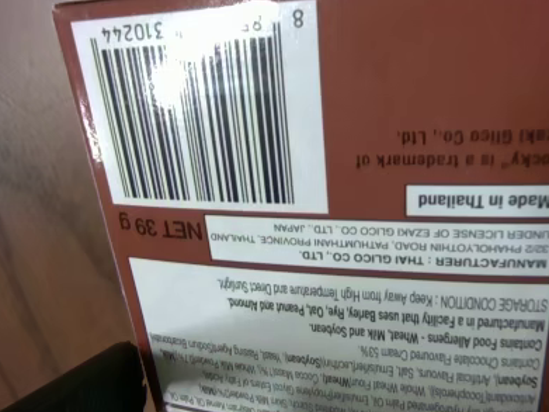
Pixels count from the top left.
> Need the left-right offset of the brown box at x=343, y=120 wrt the fingertips.
Right: 0.2 cm.
> Vertical offset of the brown box at x=343, y=120 w.r.t. gripper axis, end-effector frame.
A. up: 5.7 cm
B. down: 5.7 cm
A
